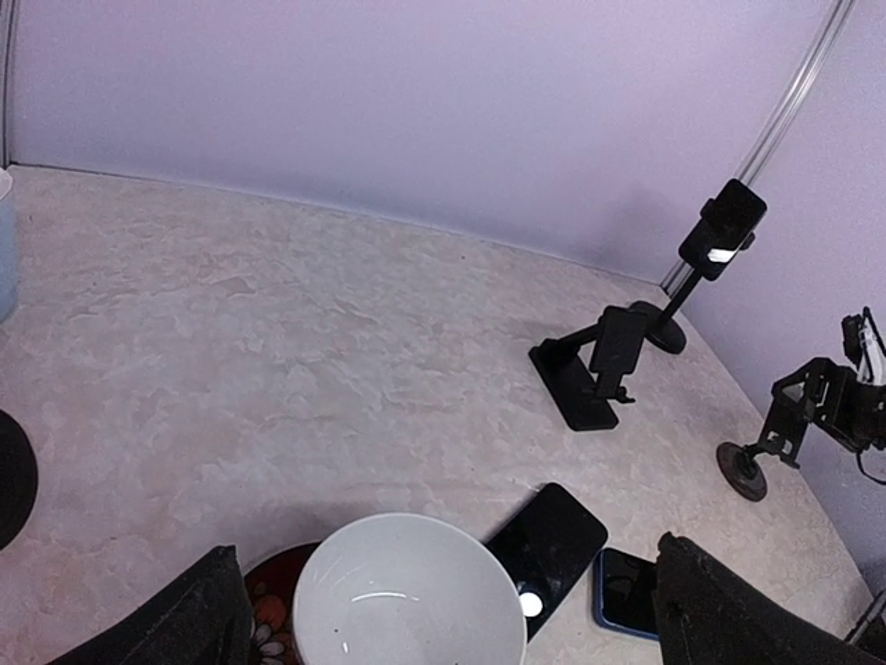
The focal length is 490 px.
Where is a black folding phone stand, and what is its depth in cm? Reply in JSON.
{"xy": [583, 395], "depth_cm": 51.0}
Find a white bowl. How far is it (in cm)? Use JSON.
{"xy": [398, 589], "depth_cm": 24.8}
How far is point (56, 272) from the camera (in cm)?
34.3
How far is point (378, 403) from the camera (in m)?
0.398
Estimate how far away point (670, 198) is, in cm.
80.7
